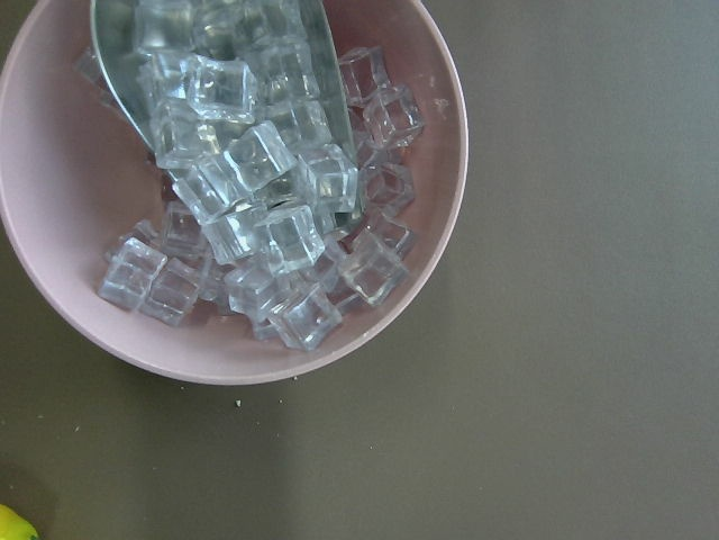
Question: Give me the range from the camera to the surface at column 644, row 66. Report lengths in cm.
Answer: 31.6

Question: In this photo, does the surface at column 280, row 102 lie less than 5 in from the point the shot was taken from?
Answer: No.

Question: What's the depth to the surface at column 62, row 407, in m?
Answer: 0.315

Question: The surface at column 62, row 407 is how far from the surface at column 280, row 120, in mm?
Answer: 227

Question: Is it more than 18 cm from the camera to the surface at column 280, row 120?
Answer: Yes.

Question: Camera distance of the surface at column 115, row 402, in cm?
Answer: 31.6

